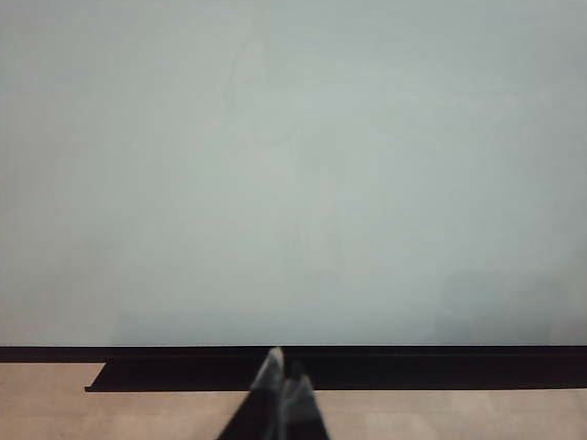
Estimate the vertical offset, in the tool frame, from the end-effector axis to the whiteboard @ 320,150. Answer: down: 86 millimeters
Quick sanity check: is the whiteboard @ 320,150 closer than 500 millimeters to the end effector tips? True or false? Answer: true
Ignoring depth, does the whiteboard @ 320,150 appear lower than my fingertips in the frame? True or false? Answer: false
